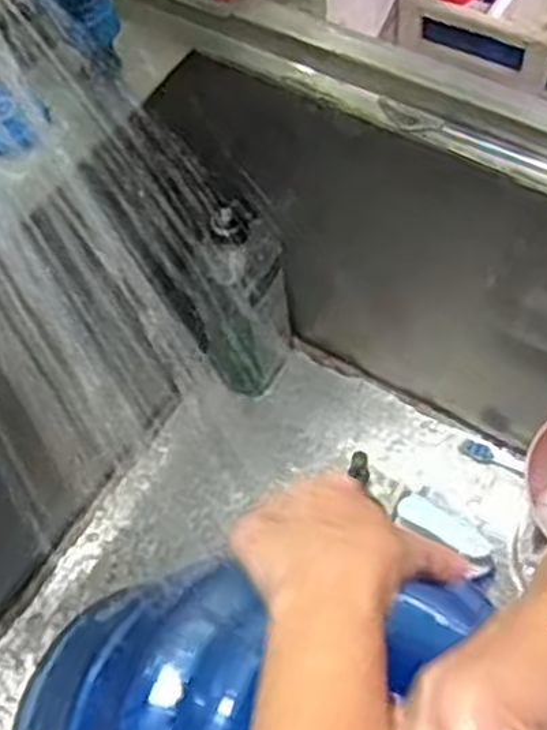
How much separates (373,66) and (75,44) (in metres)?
0.217

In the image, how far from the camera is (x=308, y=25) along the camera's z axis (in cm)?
67.9

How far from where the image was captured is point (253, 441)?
0.946 meters

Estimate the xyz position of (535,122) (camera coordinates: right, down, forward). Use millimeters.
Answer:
(179, -166, 627)

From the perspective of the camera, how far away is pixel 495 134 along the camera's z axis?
64.3cm

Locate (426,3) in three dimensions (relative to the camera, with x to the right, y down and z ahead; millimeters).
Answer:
(136, -321, 811)

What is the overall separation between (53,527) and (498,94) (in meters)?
0.585

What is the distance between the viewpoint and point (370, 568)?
0.433m

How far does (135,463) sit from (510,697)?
0.615 meters

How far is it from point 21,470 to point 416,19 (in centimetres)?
56.3

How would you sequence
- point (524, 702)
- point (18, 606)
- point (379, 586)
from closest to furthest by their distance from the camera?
point (524, 702) → point (379, 586) → point (18, 606)

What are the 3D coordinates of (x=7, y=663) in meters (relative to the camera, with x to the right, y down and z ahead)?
(-0.244, 0.274, 0.862)

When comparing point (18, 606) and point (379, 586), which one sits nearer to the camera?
point (379, 586)

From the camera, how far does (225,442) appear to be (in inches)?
37.12

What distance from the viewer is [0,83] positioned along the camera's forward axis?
658 millimetres

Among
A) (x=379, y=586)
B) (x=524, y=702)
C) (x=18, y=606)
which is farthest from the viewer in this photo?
(x=18, y=606)

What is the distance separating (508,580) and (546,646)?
495mm

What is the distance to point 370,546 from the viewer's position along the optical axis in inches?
17.49

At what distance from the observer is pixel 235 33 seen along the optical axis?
0.711 metres

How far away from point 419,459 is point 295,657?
1.840 feet

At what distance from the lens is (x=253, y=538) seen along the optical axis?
1.543ft

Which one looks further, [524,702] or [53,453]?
[53,453]
